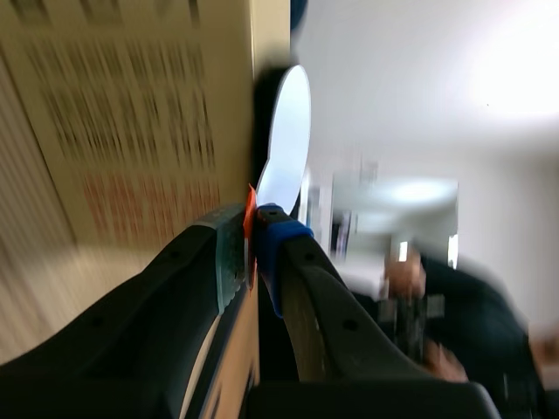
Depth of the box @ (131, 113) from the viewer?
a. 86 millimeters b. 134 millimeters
b. 134 millimeters
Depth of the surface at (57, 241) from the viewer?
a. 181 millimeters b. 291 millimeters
a. 181 millimeters
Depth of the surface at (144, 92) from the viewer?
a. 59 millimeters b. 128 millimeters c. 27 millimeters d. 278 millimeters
b. 128 millimeters
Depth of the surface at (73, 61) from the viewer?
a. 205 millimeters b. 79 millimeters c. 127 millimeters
c. 127 millimeters
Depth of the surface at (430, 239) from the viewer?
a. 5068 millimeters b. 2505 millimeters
b. 2505 millimeters
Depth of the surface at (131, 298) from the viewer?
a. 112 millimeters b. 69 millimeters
b. 69 millimeters
